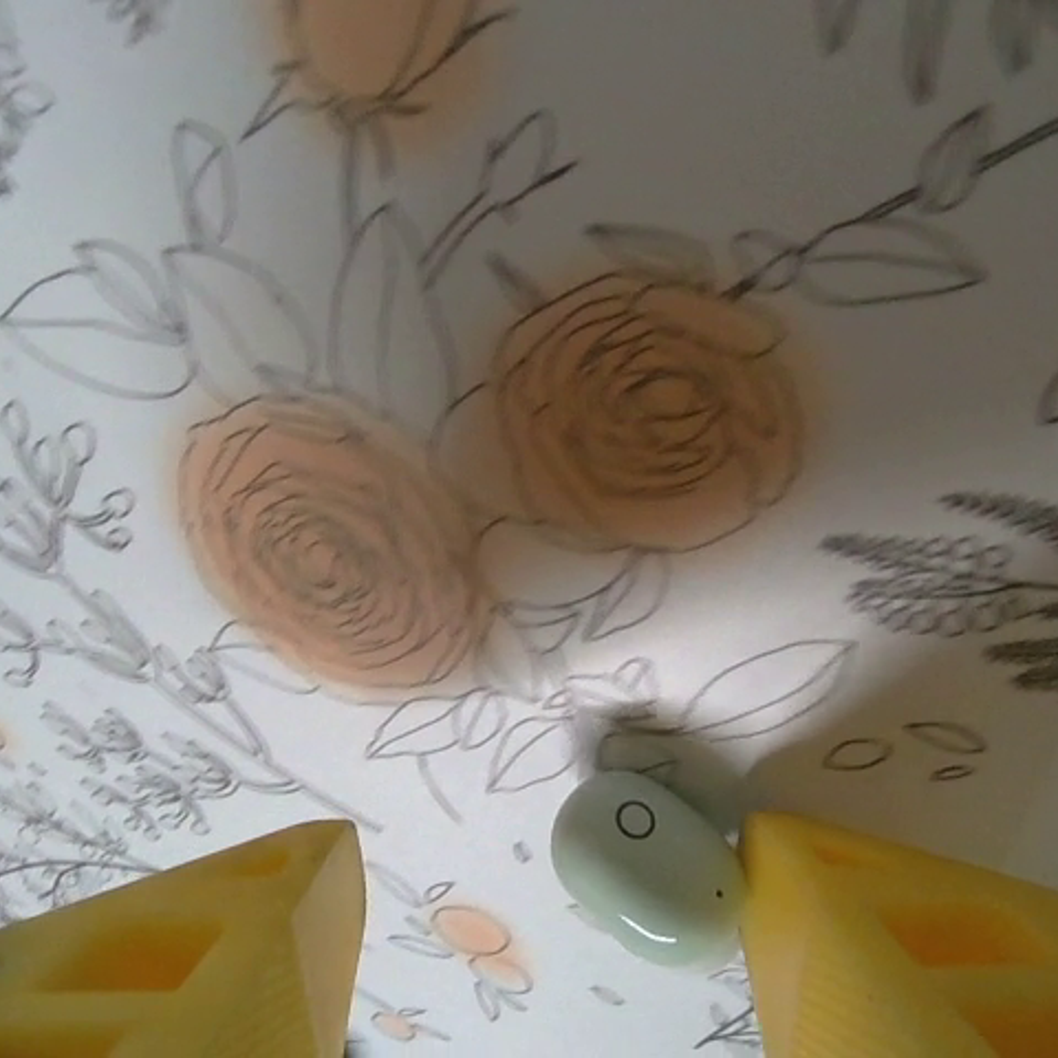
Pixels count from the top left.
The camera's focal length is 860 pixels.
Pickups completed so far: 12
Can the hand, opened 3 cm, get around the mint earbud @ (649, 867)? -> Yes.
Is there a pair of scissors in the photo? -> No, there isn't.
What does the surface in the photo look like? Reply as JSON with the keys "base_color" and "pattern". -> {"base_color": "white", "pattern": "floral"}
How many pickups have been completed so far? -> 12 pickups
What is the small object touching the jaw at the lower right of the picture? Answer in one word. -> Earbud
